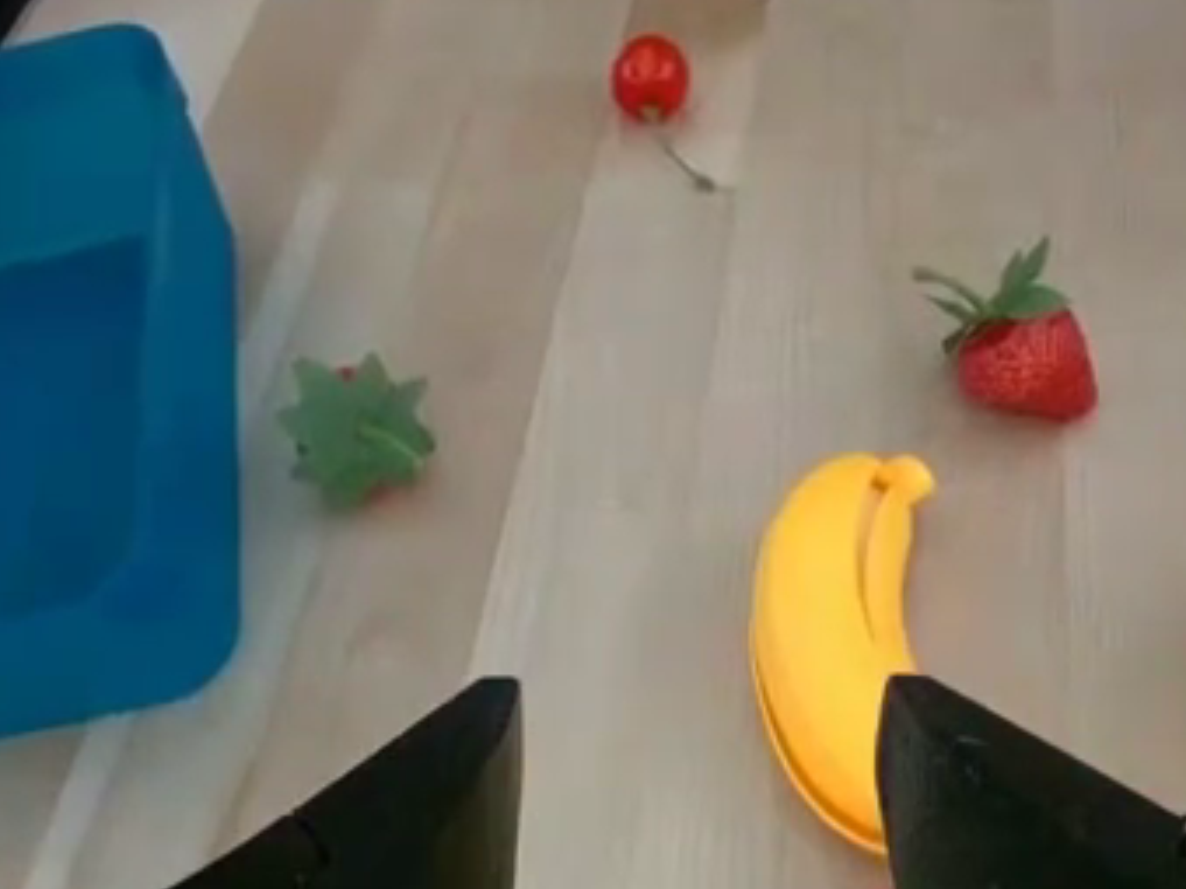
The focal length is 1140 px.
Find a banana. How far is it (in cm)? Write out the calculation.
Location: (830, 649)
Edge pixels: (816, 815), (850, 456)
Size in pixels = √((850 - 816)² + (815 - 456)²) = 361 px
Physical size ≈ 8.2 cm
Depth = focal length · physical size / size in pixels = 1140 · 8.2 / 361 = 25.9 cm
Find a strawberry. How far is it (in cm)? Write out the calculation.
Location: (1019, 348)
Edge pixels: (957, 359), (1071, 315)
Size in pixels = √((1071 - 957)² + (359 - 315)²) = 122 px
Physical size ≈ 2.8 cm
Depth = focal length · physical size / size in pixels = 1140 · 2.8 / 122 = 26.2 cm
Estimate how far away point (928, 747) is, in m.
0.091
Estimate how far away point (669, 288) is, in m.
0.328
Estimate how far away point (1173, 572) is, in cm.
26.7
